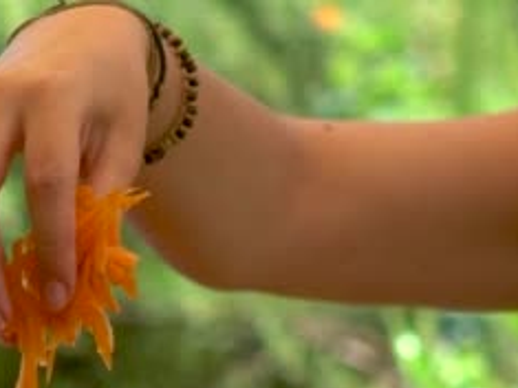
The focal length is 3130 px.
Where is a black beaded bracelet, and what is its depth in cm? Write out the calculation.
Pixel: (186, 100)
Edges: (166, 155), (184, 42)
Size in the image = √((184 − 166)² + (155 − 42)²) = 114 px
True size ≈ 5.6 cm
Distance from the camera = focal length × true size / size in the image = 3130 × 5.6 / 114 = 153.8 cm
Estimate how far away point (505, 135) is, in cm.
173.0
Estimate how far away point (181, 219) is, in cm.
164.1
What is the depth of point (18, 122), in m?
1.232
